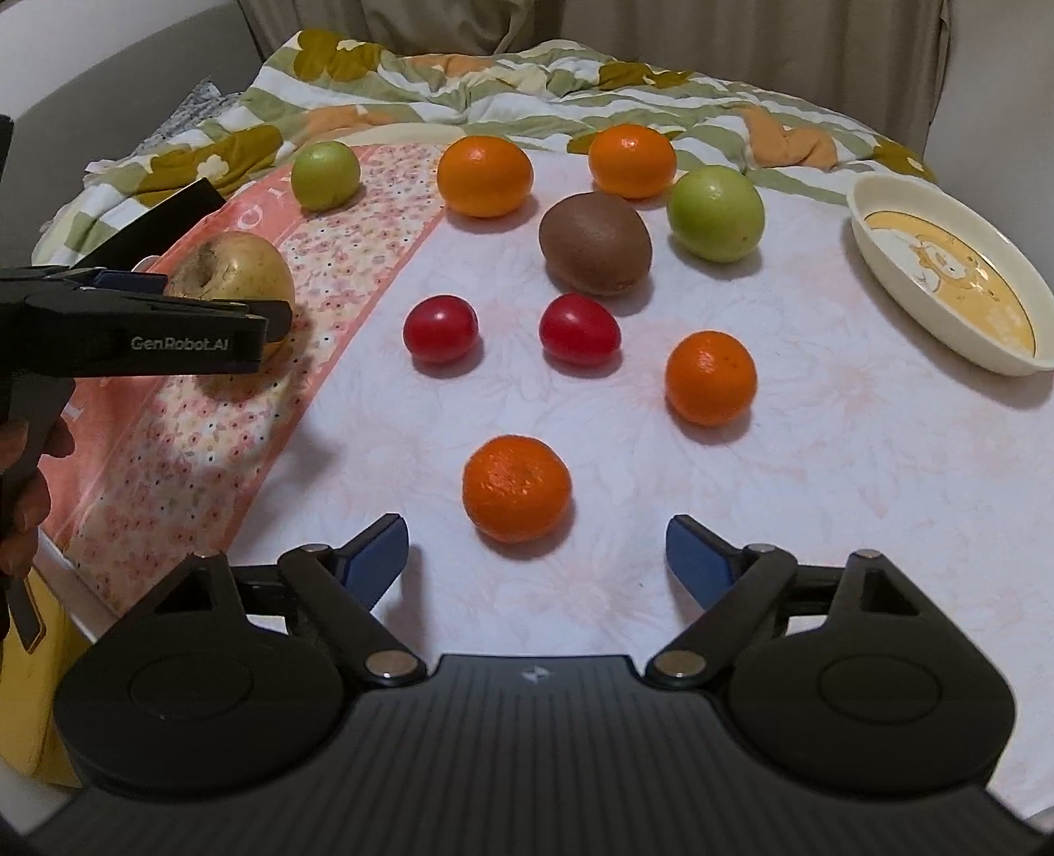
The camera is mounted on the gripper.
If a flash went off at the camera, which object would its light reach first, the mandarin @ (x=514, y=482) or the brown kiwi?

The mandarin.

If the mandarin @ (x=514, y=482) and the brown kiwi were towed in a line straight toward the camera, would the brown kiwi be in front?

No.

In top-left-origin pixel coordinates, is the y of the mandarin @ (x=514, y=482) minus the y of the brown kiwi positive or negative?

Positive.

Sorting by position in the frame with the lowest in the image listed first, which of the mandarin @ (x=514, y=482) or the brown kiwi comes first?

The mandarin.

